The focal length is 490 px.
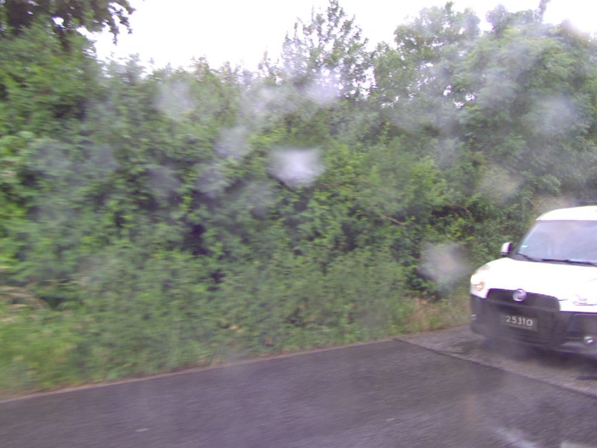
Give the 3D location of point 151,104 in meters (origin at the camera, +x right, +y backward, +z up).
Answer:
(-1.94, -6.33, 1.51)

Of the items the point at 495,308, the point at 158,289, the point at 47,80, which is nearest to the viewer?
the point at 158,289

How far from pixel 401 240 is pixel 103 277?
5055mm

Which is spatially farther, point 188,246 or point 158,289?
point 188,246

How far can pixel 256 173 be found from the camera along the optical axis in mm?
6677

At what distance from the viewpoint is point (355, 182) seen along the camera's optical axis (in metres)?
7.40

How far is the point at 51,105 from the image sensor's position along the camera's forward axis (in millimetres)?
6309

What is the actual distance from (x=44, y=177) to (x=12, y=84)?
152cm

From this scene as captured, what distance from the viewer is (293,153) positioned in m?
7.46

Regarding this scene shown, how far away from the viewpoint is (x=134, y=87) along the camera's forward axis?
6194 mm

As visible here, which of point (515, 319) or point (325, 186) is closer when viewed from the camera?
point (515, 319)

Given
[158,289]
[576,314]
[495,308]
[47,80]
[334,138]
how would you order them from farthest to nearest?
[334,138]
[47,80]
[495,308]
[576,314]
[158,289]

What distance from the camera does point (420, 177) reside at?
27.0ft

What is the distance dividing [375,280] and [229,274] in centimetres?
201

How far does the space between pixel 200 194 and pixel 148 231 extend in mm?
968

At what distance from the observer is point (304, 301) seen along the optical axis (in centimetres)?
618

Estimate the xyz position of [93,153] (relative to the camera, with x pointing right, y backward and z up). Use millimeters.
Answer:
(-2471, -5743, 812)

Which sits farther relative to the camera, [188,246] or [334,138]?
[334,138]

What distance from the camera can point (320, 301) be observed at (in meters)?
6.37

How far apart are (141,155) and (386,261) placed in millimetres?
3357

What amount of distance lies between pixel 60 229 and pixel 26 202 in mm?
752

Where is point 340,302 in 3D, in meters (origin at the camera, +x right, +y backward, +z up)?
(0.50, -6.18, -0.93)

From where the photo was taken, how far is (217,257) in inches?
228
